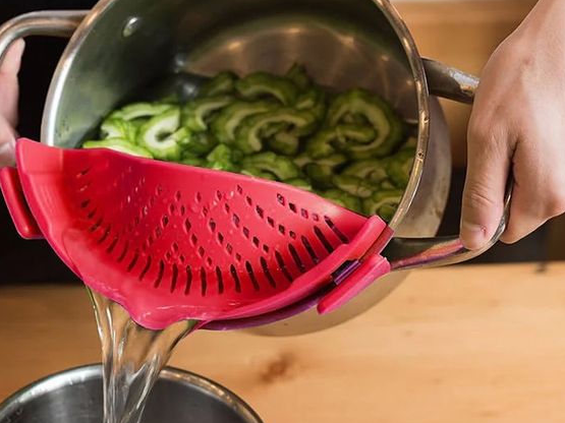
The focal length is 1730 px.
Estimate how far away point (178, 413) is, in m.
0.952
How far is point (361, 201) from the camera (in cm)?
98.5
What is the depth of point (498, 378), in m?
1.086
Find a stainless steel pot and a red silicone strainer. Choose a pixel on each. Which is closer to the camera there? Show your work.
Stainless steel pot: pixel (244, 39), depth ≈ 105.2 cm
Red silicone strainer: pixel (188, 234), depth ≈ 86.1 cm
Depths: 86.1 < 105.2
Closer: red silicone strainer
